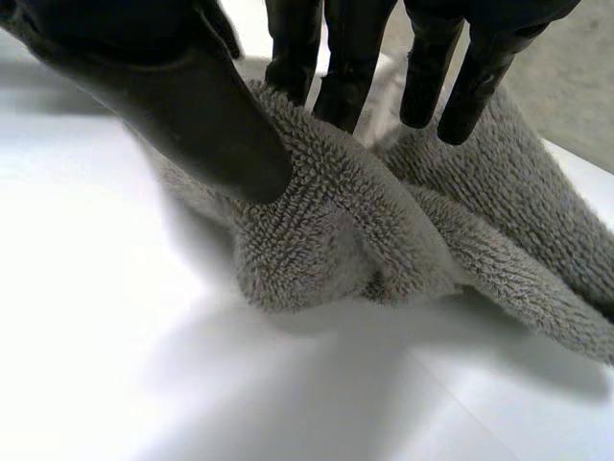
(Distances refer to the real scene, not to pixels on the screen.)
Q: How far from the spot at (544, 93) is the spot at (567, 146)?
A: 87 mm
Q: What's the distance to the spot at (535, 51) from the camera position?
A: 561 mm
Q: Looking at this photo, what's the depth of the spot at (597, 180)?
A: 500 mm
Q: What distance separates the spot at (544, 93) from the camera?
A: 566 mm
Q: How far away from the viewer does the spot at (567, 146) sit?
A: 560 mm
Q: Estimate depth: the spot at (585, 162).
A: 538 mm
Q: Looking at this photo, what's the depth of the spot at (609, 183)?
A: 500 mm
